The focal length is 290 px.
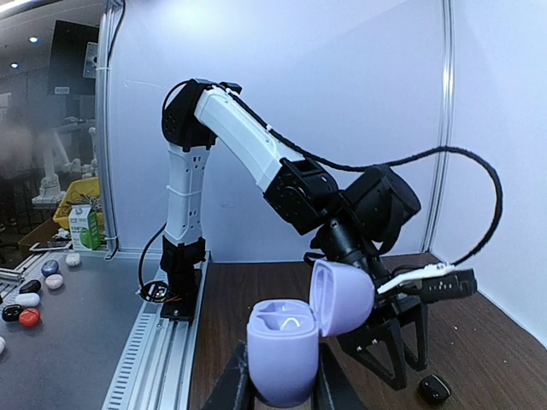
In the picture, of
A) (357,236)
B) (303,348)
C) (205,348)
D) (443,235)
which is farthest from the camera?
(443,235)

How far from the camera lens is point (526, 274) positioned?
0.499 metres

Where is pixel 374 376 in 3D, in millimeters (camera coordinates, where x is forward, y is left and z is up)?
(400, -160, -285)

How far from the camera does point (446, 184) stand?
2.742ft

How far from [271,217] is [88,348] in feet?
1.864

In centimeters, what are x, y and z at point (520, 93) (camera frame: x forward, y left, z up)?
(50.5, -60.0, 27.1)

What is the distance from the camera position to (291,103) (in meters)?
0.734

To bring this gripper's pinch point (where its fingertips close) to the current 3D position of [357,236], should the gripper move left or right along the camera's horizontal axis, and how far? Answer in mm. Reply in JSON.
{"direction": "right", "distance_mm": 87}

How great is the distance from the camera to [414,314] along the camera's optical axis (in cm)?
27.7

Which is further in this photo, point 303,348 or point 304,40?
point 304,40

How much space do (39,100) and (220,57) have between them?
1.775 feet

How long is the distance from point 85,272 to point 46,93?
1.695ft

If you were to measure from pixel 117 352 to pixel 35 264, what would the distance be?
0.485m

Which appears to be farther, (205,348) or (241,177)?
(241,177)

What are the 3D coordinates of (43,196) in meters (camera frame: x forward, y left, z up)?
(1.051, 1.101, 0.033)

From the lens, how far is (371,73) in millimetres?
739

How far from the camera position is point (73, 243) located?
2.402ft

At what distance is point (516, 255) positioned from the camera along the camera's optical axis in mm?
535

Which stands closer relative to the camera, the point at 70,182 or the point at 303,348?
the point at 303,348

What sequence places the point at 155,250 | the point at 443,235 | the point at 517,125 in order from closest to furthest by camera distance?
1. the point at 517,125
2. the point at 155,250
3. the point at 443,235

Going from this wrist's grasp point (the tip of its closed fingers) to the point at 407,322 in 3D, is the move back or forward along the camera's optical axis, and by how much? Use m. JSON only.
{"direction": "forward", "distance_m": 0.191}

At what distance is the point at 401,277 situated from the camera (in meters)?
0.262

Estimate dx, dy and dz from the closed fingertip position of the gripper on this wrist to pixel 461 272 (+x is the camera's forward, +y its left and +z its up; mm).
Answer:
(126, -162, -8)

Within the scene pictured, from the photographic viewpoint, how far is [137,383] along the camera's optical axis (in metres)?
0.352

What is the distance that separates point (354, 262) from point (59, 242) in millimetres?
933

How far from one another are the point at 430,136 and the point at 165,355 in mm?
915

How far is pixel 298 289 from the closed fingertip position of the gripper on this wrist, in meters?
0.591
